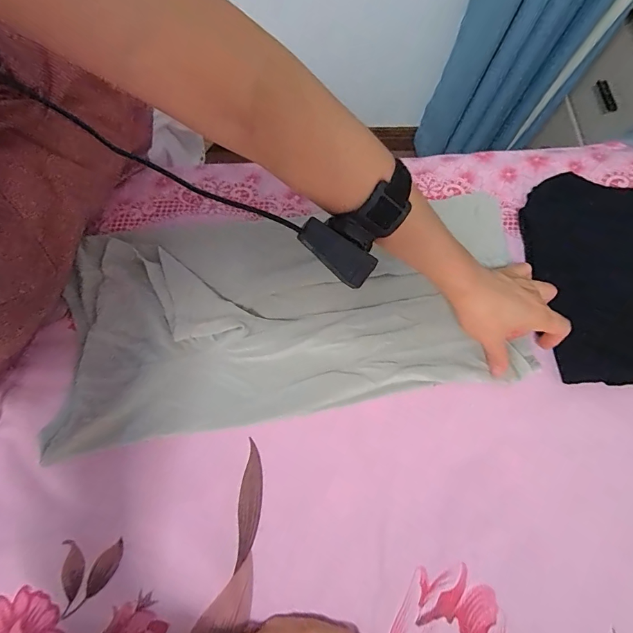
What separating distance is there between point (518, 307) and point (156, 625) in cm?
45.6

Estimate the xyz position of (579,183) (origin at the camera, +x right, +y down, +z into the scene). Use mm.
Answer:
(343, -173, 505)

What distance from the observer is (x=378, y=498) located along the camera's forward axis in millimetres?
401

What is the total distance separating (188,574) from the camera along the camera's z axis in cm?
37.5

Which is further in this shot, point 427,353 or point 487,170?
point 487,170

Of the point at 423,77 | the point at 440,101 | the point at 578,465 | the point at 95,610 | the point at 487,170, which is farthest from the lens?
the point at 440,101

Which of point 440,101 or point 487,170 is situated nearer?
point 487,170

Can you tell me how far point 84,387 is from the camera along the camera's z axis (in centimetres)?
41.8

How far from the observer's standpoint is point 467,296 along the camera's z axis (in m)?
0.355

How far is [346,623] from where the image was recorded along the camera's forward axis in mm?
375

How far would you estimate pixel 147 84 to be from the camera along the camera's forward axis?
23.3 centimetres

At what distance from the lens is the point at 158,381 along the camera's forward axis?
42.4 cm

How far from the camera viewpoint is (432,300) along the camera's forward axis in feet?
1.486

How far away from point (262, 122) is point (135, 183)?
13.25 inches

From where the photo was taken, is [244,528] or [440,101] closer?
[244,528]

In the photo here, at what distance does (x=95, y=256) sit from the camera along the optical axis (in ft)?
1.531

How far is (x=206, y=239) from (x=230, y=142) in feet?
0.720

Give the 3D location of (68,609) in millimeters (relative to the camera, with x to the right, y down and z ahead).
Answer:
(-232, 275, 363)

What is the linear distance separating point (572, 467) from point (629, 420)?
0.275ft

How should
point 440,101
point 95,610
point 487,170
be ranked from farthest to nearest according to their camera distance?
1. point 440,101
2. point 487,170
3. point 95,610

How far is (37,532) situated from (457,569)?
0.419 meters

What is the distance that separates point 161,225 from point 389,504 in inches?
16.55

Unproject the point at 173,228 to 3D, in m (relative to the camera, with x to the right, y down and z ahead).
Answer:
(-0.180, -0.110, 0.488)
